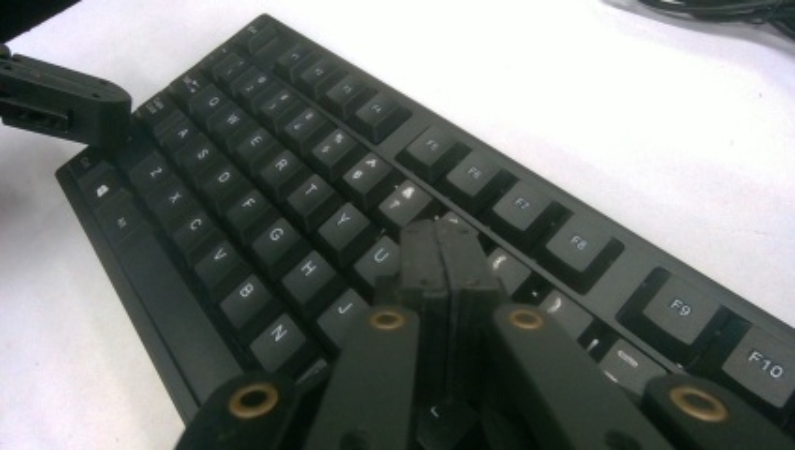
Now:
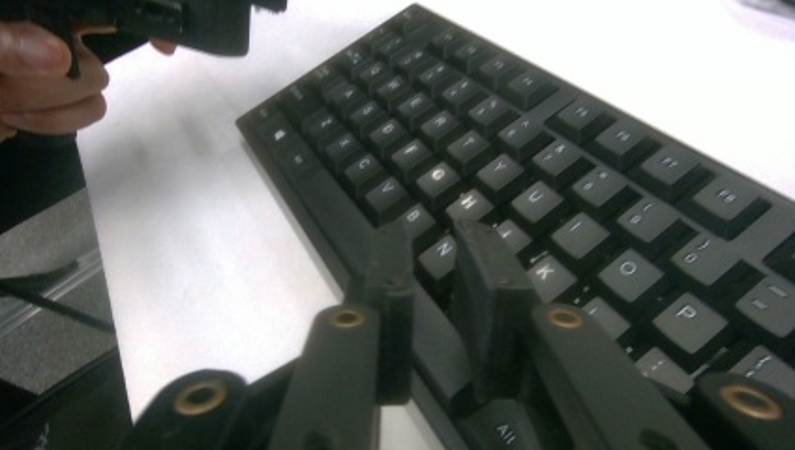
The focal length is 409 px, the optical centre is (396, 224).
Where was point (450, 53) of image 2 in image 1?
[297, 76]
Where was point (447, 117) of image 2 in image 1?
[289, 158]
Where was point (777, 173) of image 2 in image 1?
[638, 193]
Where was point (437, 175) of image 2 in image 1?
[275, 235]
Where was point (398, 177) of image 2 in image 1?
[233, 239]
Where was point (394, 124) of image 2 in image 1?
[231, 170]
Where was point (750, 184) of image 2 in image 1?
[605, 222]
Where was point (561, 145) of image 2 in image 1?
[410, 187]
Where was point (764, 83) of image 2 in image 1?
[624, 90]
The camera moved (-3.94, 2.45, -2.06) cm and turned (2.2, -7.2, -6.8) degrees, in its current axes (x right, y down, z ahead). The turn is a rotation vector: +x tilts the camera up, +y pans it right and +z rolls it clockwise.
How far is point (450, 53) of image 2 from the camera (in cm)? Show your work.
In image 1: (297, 76)
Lens distortion: small
With the camera's turn undone = (297, 76) rotated by (-2.2, 7.2, 6.8) degrees = (367, 89)
Shift in x = 367 − 450 = -83 px
Pixels from centre = 367 − 396 = -29 px
Depth = (focal length × move right − pixels from centre × move ahead) / shift = (409 × (-3.94) − (-29) × (-2.06)) / (-83) = (-1611.46 − 59.74) / (-83) = -1671.2 / (-83) = 20.1 cm
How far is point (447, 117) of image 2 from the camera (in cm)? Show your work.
In image 1: (289, 158)
Lens distortion: small
With the camera's turn undone = (289, 158) rotated by (-2.2, 7.2, 6.8) degrees = (350, 167)
Shift in x = 350 − 447 = -97 px
Pixels from centre = 350 − 396 = -46 px
Depth = (focal length × move right − pixels from centre × move ahead) / shift = (409 × (-3.94) − (-46) × (-2.06)) / (-97) = (-1611.46 − 94.76) / (-97) = -1706.22 / (-97) = 17.6 cm
